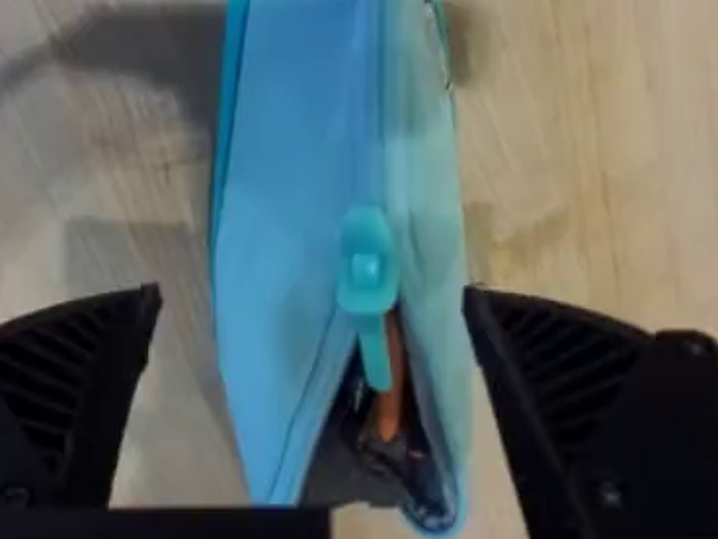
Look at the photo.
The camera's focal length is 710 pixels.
* **farther object (the spot at (125, 137) | the bag near (297, 196)):** spot at (125, 137)
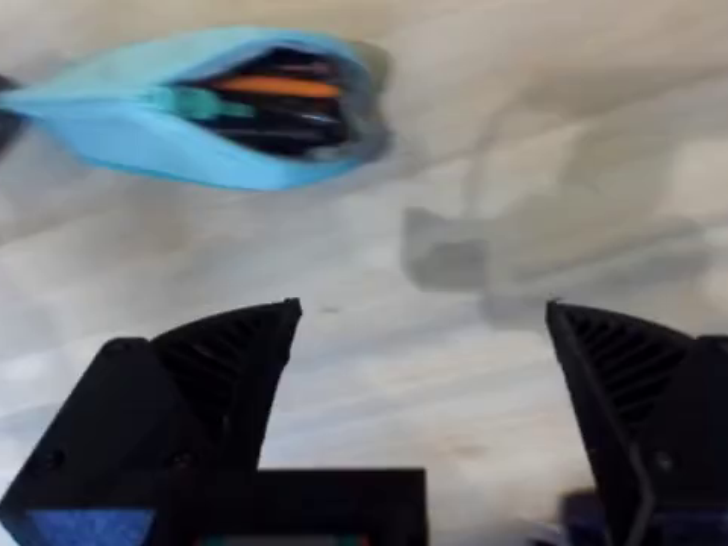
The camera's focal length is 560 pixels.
* **farther object (the spot at (141, 261) | the orange pen near (282, 88)):** spot at (141, 261)
